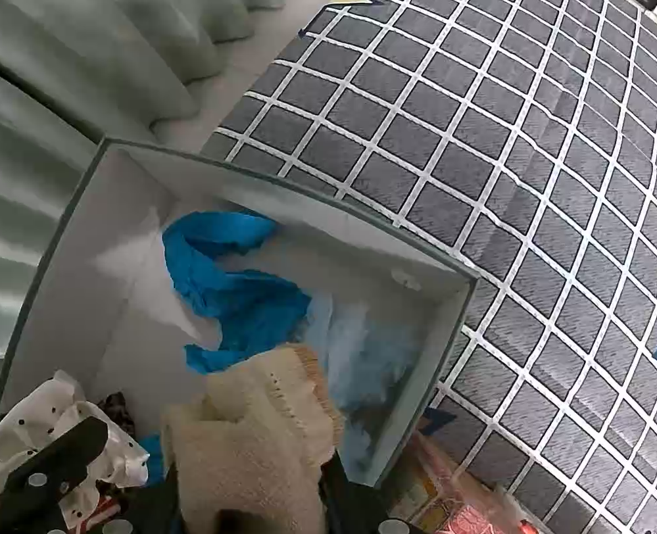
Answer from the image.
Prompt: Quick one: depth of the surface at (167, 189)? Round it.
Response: 26 centimetres.

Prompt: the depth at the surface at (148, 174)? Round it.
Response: Around 23 centimetres.

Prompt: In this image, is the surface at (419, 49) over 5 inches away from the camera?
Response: yep

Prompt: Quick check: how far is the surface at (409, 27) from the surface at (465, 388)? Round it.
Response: About 28 centimetres, straight-line.

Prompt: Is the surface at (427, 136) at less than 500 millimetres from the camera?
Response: yep

